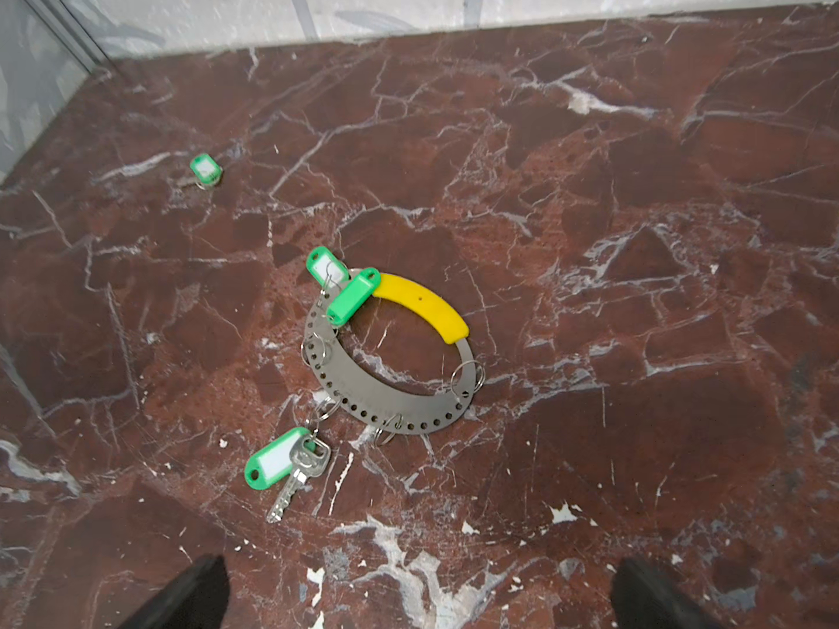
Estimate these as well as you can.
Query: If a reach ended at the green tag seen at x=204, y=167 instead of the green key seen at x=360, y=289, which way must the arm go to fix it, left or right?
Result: right
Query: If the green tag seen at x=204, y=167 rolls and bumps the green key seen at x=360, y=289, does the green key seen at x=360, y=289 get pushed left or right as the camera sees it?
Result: right
